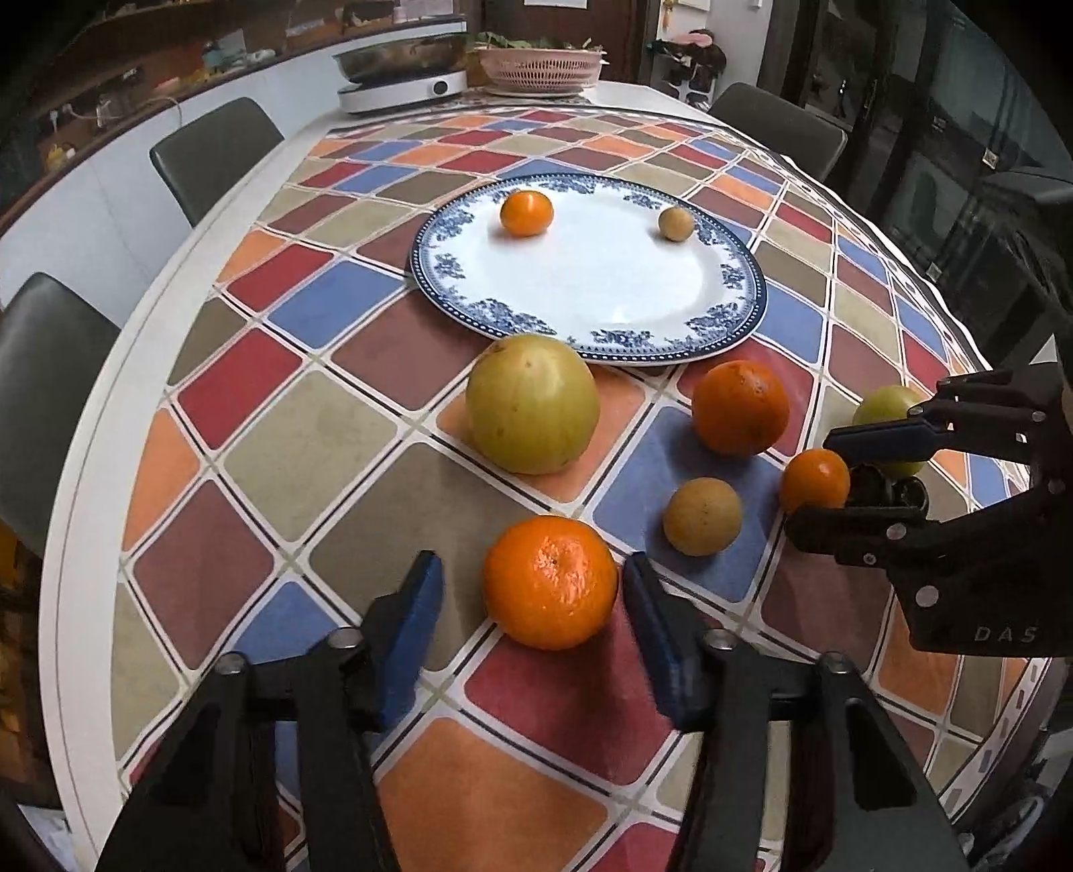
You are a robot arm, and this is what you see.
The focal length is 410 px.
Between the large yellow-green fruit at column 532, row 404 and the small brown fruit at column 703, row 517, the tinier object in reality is the small brown fruit.
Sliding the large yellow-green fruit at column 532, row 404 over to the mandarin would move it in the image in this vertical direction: down.
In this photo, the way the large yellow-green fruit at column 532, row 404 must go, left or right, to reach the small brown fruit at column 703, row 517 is right.
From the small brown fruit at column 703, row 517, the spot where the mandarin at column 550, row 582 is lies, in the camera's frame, 0.051 m to the left, 0.013 m down and 0.022 m back.
